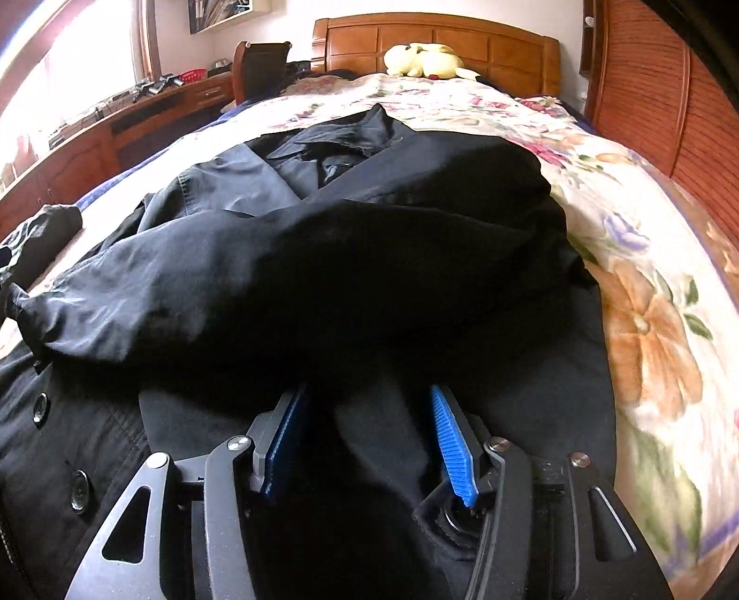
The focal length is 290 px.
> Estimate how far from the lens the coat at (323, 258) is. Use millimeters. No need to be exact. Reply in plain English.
I'd estimate 112 millimetres.
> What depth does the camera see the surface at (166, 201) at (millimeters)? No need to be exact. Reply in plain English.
Roughly 216 millimetres from the viewpoint.
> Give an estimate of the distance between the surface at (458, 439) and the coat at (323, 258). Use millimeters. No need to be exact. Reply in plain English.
Approximately 82 millimetres.
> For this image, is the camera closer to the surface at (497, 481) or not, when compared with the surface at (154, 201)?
Yes
